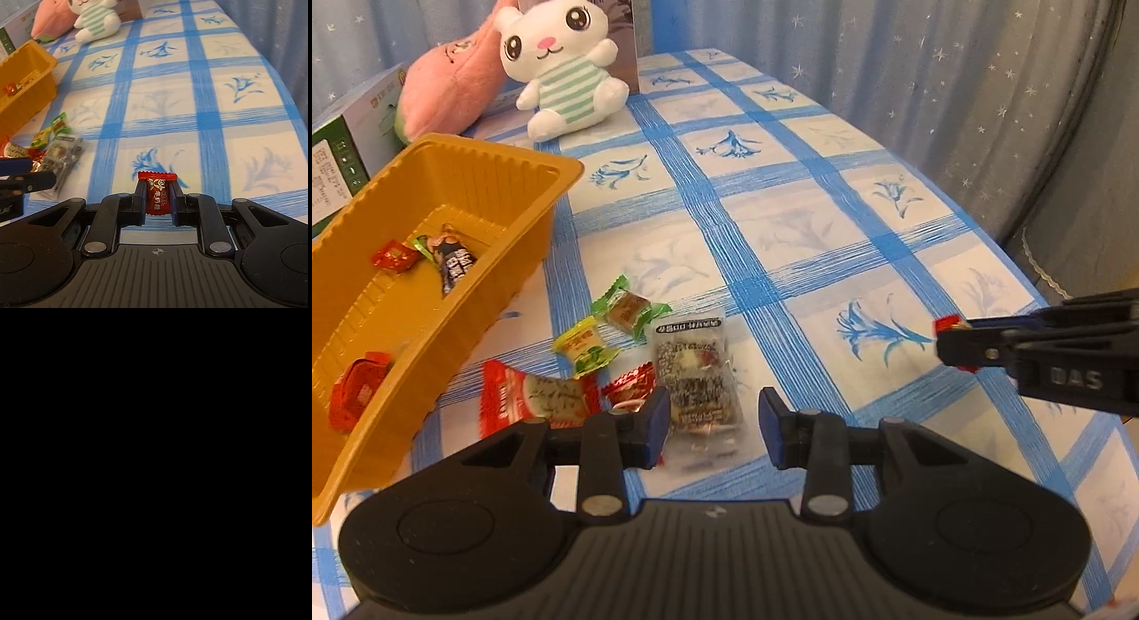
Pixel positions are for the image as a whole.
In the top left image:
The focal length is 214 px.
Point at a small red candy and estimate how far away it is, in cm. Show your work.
Pixel: (157, 195)
Edge pixels: (155, 215), (158, 172)
Apparent size = sqrt((158 - 155)^2 + (215 - 172)^2) = 43 px
Actual size ≈ 2.8 cm
Depth = focal length * actual size / apparent size = 214 * 2.8 / 43 = 13.9 cm
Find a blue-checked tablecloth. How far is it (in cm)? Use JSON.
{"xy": [229, 120], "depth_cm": 24.1}
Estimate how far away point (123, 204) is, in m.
0.09
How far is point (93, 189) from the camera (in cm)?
22.3
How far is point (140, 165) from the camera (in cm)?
23.0
